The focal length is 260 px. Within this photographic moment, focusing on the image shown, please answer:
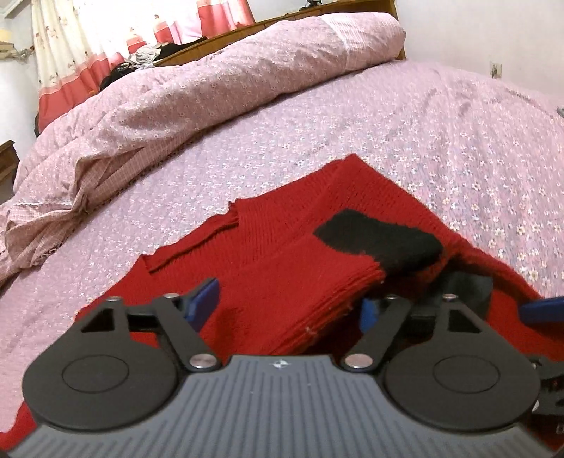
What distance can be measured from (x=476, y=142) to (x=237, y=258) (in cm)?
33.2

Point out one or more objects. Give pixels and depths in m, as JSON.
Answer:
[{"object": "bunched pink duvet", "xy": [212, 92], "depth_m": 0.527}, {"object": "black cuff", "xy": [381, 243], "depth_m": 0.150}, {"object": "red knitted sweater", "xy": [282, 229], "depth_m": 0.257}]

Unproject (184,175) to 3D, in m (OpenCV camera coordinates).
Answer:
(-0.180, -0.086, 0.461)

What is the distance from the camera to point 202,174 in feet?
1.450

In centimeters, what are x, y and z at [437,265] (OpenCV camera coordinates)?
(10.0, 2.8, 14.7)

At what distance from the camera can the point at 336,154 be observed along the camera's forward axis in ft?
1.142

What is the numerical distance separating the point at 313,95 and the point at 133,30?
98.63 inches

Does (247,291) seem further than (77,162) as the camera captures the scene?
No

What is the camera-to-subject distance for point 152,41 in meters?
1.911

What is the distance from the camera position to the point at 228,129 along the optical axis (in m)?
0.568

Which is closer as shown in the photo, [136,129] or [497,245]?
[497,245]

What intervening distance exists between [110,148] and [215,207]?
1.111 feet

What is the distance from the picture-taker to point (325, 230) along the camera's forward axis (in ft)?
0.637

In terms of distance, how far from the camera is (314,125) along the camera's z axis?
44.3 centimetres

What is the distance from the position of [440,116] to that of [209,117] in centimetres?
47.8

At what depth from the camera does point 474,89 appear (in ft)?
1.231

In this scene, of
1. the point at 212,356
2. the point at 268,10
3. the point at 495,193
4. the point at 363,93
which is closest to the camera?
the point at 212,356

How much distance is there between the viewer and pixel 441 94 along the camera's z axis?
0.395 meters
